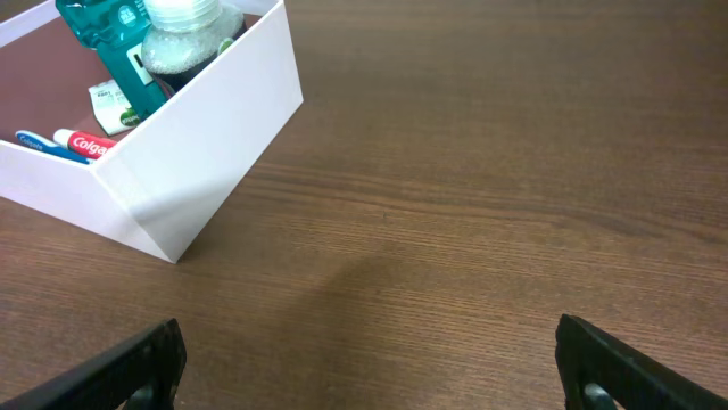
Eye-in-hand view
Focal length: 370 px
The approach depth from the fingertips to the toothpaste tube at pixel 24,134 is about 0.218 m.
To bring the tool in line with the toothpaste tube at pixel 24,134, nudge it left.
